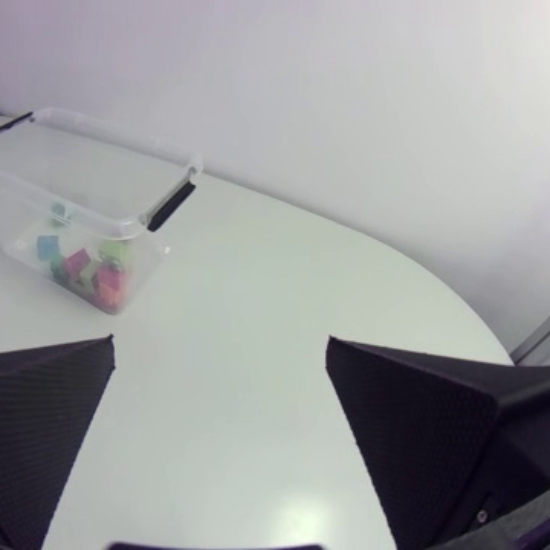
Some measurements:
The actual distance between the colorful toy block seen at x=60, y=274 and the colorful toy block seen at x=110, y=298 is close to 85 mm.
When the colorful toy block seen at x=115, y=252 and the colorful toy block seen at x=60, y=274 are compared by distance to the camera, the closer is the colorful toy block seen at x=115, y=252.
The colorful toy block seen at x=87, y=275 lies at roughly 400 mm from the camera.
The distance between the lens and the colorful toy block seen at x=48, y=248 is 396 mm.
